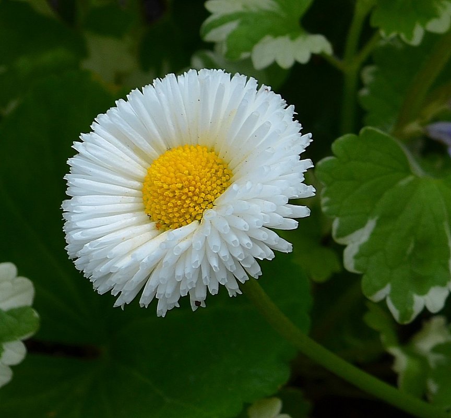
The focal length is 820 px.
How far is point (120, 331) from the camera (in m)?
0.168
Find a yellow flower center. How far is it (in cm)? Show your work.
Location: (183, 186)
Endpoints: (149, 215), (217, 155)
Size in the image = sqrt((217 - 149)**2 + (215 - 155)**2) = 91 px
Real size ~ 1.3 cm
Distance = focal length * real size / size in the image = 820 * 1.3 / 91 = 11.7 cm
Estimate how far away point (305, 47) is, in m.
0.156
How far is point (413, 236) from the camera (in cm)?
14.3
